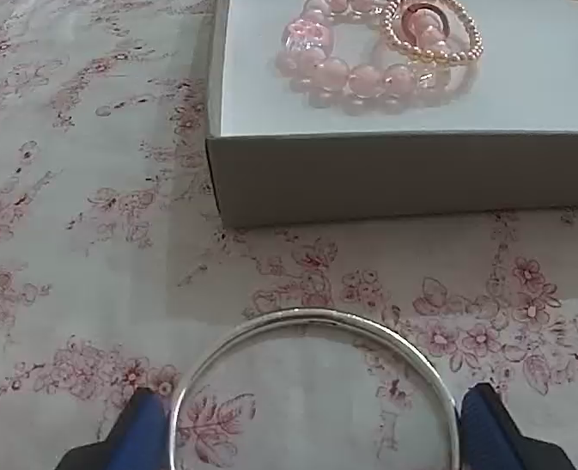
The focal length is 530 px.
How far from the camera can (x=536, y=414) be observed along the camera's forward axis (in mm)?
115

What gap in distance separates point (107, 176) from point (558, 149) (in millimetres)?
147

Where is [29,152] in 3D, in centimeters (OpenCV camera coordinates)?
(-10.4, -3.4, 19.3)

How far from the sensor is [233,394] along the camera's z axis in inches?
4.87

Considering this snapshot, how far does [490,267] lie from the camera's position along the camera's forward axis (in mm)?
145

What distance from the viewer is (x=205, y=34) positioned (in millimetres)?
244

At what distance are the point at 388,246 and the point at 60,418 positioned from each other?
103 mm

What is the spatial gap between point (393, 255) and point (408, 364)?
0.115 ft

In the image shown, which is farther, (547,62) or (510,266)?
(547,62)

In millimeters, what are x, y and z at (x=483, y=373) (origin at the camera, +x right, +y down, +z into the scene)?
(49, 35, 124)

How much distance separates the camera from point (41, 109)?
0.697 ft

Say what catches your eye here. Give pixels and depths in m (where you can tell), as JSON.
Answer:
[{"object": "silver bangle", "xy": [317, 450]}, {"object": "grey tray", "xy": [532, 171], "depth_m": 0.143}]

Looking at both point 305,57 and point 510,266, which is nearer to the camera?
point 510,266

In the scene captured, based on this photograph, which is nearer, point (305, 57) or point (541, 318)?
point (541, 318)

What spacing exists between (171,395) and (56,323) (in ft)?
0.141

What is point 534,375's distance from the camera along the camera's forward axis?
4.81 inches

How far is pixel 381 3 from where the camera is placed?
237 mm

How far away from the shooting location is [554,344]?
5.02 inches
